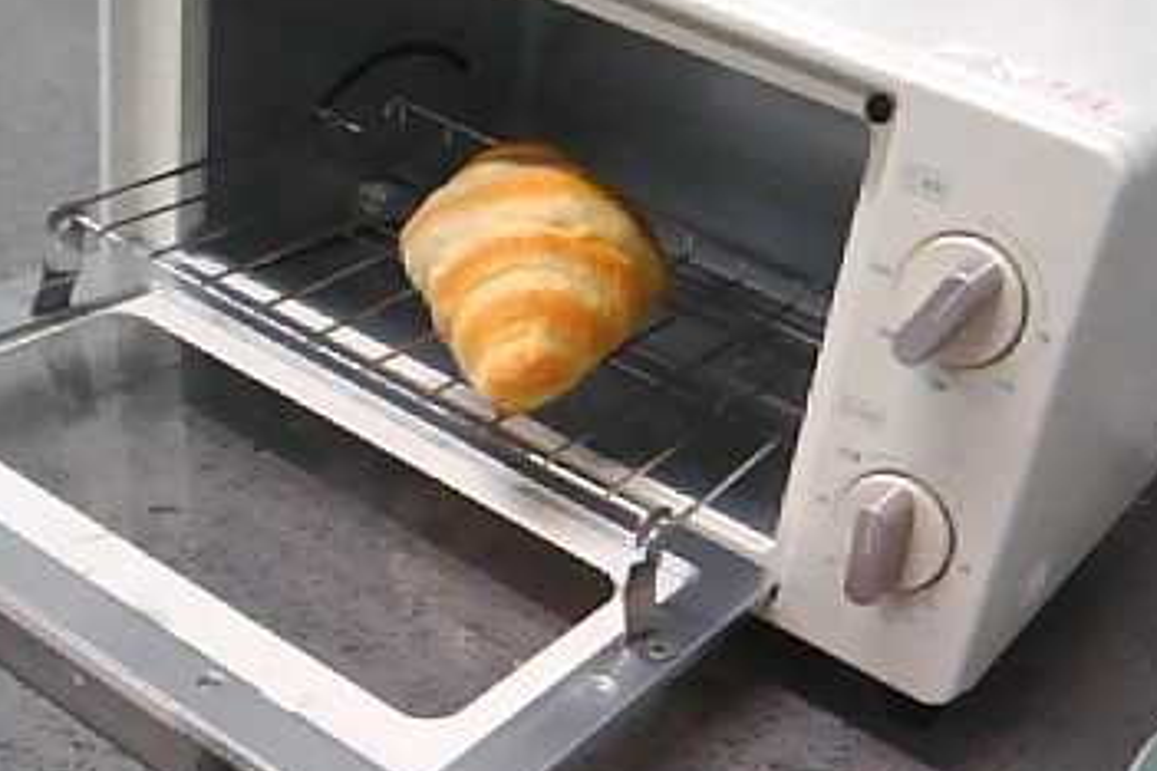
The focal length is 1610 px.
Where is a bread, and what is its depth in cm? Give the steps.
Position in the image: (538, 268)
Endpoints: (443, 339), (615, 195)
Span in pixels = √((615 - 443)² + (339 - 195)²) = 224 px
Physical span ≈ 7.2 cm
Distance = focal length · physical span / span in pixels = 1610 · 7.2 / 224 = 51.8 cm
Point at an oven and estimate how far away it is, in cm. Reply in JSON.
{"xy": [947, 163], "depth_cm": 41.4}
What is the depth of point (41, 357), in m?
0.558
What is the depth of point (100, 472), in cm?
54.3
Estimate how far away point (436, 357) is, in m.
0.572
